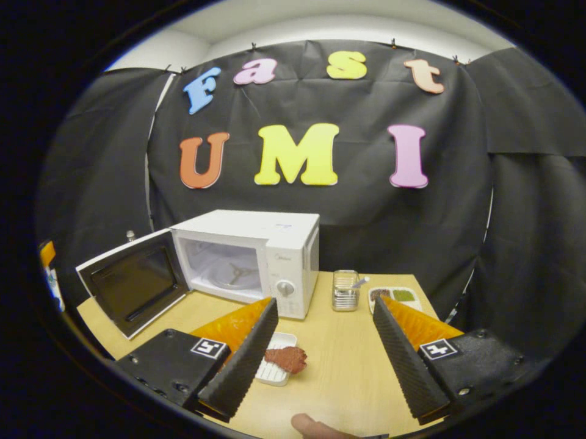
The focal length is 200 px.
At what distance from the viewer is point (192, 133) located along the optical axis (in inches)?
30.47

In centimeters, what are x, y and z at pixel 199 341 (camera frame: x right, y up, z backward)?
(-4.9, -6.6, -7.0)

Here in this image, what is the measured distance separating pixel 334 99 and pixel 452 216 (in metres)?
0.782

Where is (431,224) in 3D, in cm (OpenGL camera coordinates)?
(58.5, -2.2, -67.7)

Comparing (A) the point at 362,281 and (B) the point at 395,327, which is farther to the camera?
(A) the point at 362,281

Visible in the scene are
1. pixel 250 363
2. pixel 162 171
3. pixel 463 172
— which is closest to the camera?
pixel 250 363

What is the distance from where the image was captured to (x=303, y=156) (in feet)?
2.531

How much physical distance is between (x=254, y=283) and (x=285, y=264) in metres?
0.229

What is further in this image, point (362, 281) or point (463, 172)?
point (463, 172)

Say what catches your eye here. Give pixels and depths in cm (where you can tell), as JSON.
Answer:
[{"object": "food tray", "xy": [278, 364], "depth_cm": 25.5}, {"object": "wooden table", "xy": [350, 366], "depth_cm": 28.4}, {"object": "open microwave", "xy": [253, 256]}, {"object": "metal cup", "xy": [345, 291], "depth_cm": 52.9}]

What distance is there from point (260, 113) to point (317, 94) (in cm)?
27.4

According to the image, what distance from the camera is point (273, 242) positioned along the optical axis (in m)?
0.441

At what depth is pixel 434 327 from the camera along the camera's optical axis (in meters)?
0.073

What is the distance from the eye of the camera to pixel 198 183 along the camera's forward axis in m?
0.838

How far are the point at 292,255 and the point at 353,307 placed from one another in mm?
278

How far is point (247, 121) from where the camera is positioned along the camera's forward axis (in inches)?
30.57

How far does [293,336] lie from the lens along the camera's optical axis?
349mm

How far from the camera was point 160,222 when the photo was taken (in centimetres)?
87.1
